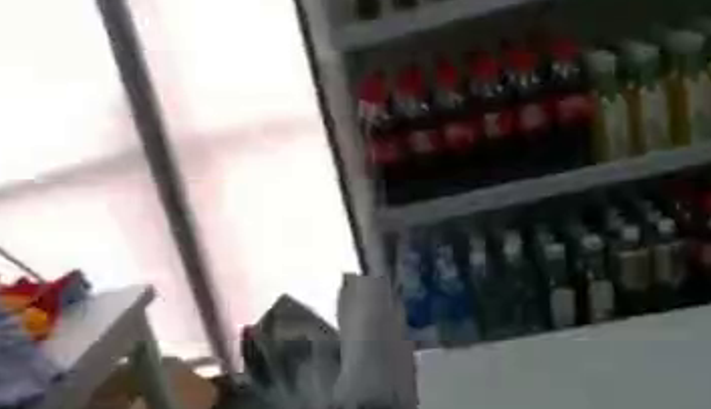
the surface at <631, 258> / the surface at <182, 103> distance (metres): 1.33
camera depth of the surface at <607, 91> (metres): 1.29
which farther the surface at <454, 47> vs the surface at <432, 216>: surface at <454, 47>
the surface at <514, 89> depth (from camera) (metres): 1.31
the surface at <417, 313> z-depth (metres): 1.40
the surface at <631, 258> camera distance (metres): 1.32
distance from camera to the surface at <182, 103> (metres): 2.01
